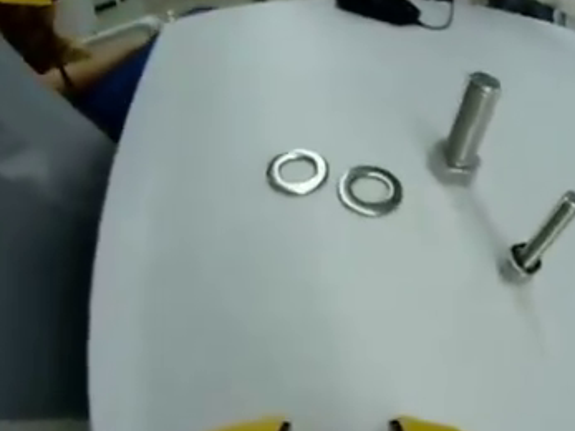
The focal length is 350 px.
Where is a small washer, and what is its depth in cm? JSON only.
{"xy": [360, 173], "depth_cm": 20.0}
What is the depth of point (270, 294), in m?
0.162
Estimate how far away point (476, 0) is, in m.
1.626
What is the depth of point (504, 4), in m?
1.519
